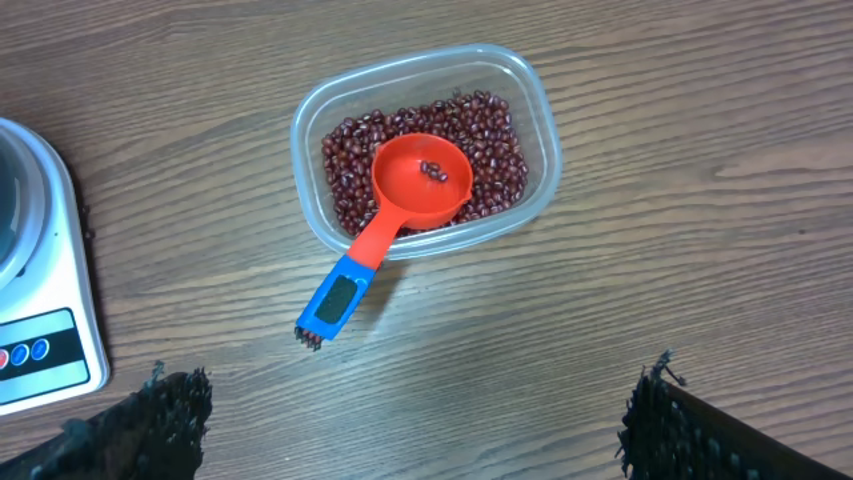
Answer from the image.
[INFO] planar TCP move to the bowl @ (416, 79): 6 millimeters left and 48 millimeters up
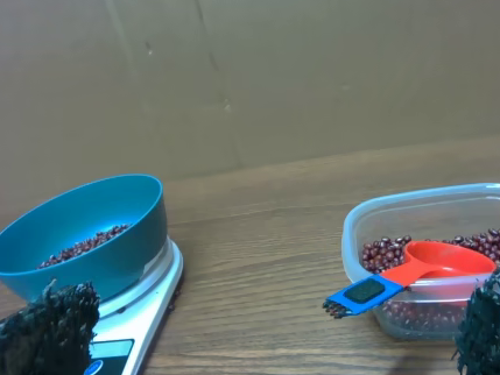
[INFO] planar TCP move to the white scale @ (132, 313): 141 millimeters left and 196 millimeters down
